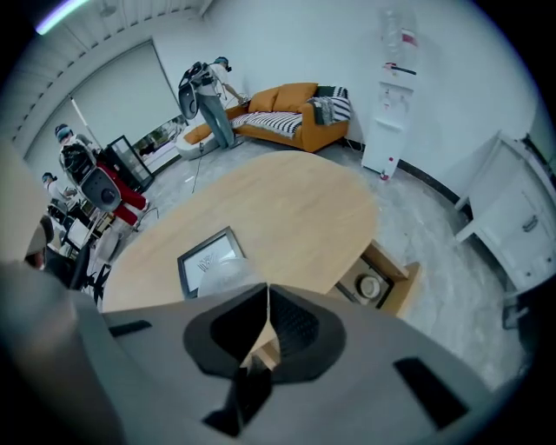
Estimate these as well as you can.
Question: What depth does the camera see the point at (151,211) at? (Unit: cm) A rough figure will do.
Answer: around 134 centimeters

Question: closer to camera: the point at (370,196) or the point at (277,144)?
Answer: the point at (370,196)

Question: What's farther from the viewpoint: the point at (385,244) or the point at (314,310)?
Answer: the point at (385,244)

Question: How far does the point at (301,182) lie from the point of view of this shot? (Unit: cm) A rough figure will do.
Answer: around 35 centimeters

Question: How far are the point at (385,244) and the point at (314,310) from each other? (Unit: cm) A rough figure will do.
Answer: around 83 centimeters

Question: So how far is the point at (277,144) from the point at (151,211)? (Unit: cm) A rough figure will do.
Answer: around 184 centimeters

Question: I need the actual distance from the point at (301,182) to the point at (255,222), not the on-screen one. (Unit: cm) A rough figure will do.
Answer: around 17 centimeters

